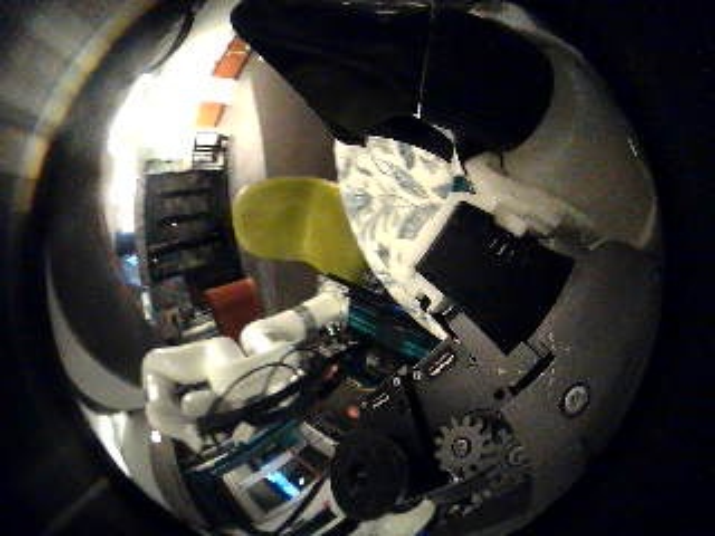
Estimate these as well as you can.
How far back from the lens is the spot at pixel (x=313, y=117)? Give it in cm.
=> 195.0 cm
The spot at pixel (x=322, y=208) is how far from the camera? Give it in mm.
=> 934 mm
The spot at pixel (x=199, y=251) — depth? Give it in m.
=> 2.685 m
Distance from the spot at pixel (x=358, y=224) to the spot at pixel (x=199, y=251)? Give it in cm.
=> 387.6 cm
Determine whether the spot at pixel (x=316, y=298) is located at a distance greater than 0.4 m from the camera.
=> yep
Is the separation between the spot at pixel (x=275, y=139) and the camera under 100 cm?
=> nope
